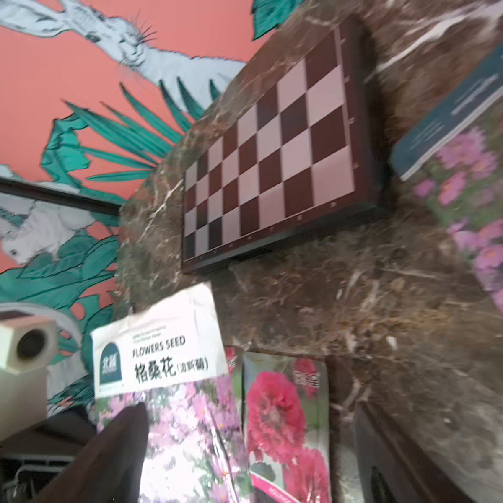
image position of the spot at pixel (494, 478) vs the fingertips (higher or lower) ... Lower
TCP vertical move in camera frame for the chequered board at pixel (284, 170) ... Up
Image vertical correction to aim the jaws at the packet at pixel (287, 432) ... Down
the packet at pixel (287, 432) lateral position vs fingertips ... 3.5 cm right
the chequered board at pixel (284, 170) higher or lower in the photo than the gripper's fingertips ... Higher
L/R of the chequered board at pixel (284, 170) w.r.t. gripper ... Right
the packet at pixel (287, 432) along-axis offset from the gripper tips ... 9.4 cm
